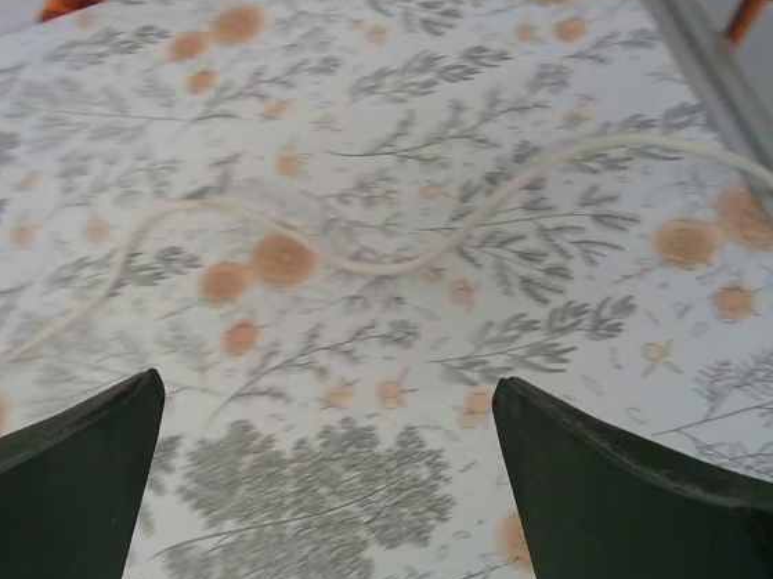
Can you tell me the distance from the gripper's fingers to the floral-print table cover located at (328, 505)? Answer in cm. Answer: My estimate: 15.2 cm.
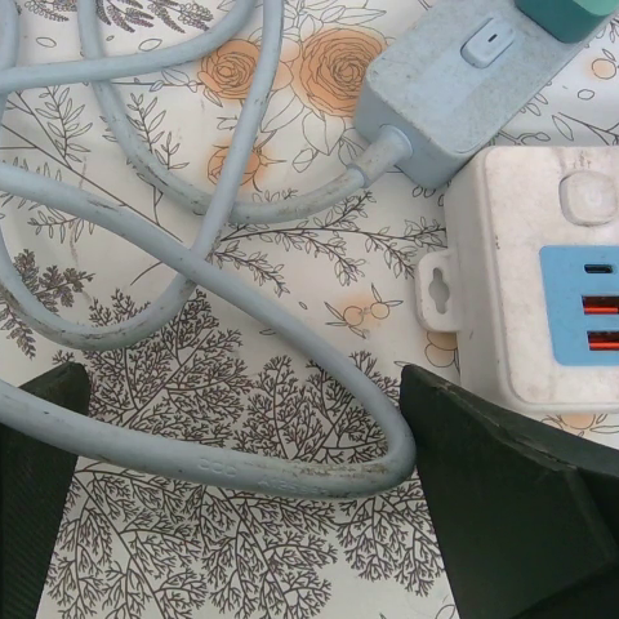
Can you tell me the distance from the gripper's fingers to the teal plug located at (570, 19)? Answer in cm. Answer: My estimate: 14.5 cm.
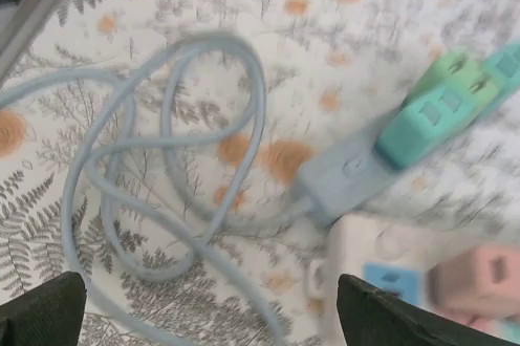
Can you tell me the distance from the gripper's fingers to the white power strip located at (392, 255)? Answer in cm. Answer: My estimate: 15.1 cm.
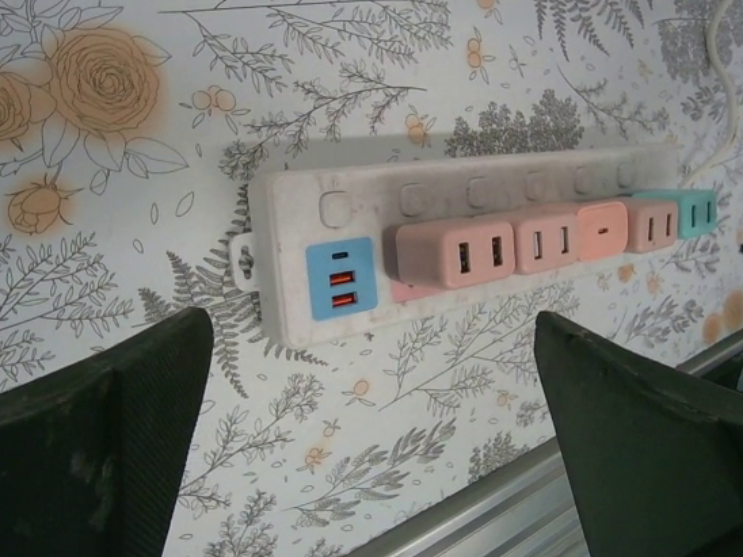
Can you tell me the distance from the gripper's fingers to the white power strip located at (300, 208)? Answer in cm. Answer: My estimate: 9.1 cm.
